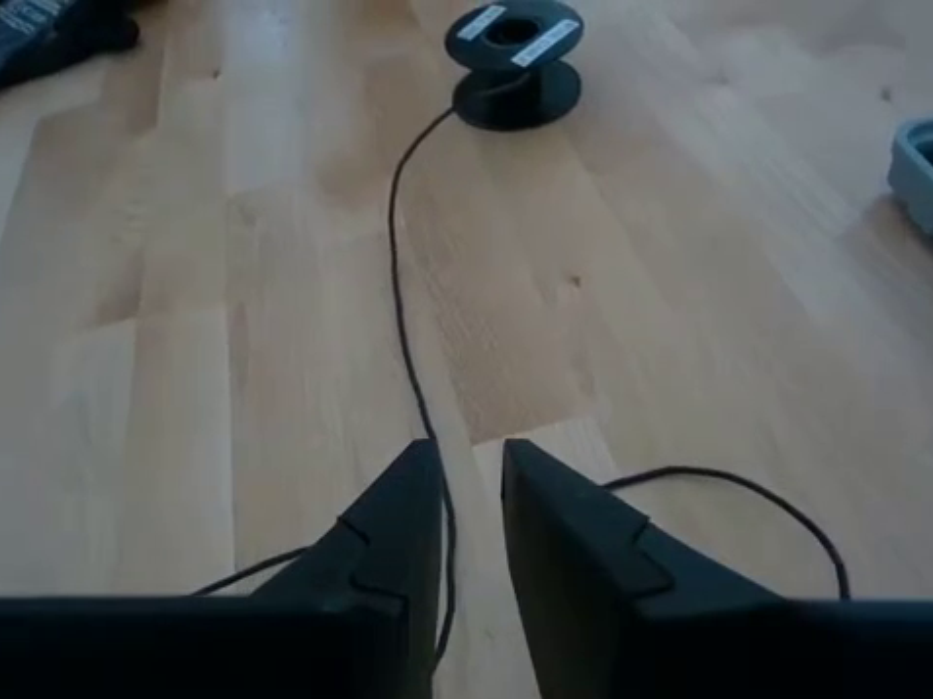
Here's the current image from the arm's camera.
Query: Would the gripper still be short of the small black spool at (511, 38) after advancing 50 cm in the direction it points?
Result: nope
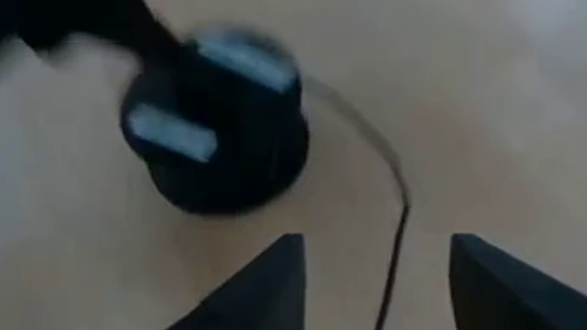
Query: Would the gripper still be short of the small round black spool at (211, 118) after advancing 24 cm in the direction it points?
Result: nope
